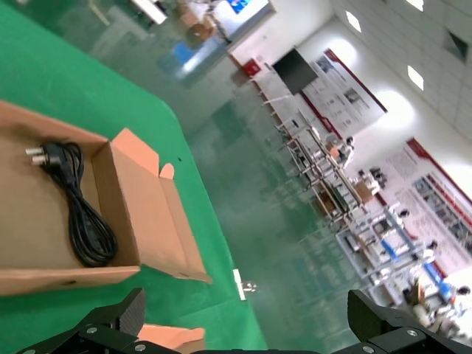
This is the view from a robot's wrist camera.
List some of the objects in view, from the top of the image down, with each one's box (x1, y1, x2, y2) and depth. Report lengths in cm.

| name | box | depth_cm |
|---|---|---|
| white poster board | [300, 49, 386, 139] | 558.4 |
| black monitor | [273, 49, 318, 94] | 609.0 |
| red box | [243, 59, 261, 77] | 660.6 |
| brown cardboard box | [0, 101, 211, 295] | 49.0 |
| white poster board | [364, 139, 472, 277] | 427.7 |
| black power cable | [27, 142, 117, 267] | 40.7 |
| brown cardboard box | [325, 142, 339, 159] | 511.9 |
| brown cardboard box | [354, 181, 374, 204] | 448.5 |
| brown cardboard box | [315, 191, 336, 215] | 490.4 |
| brown cardboard box | [139, 324, 205, 354] | 43.5 |

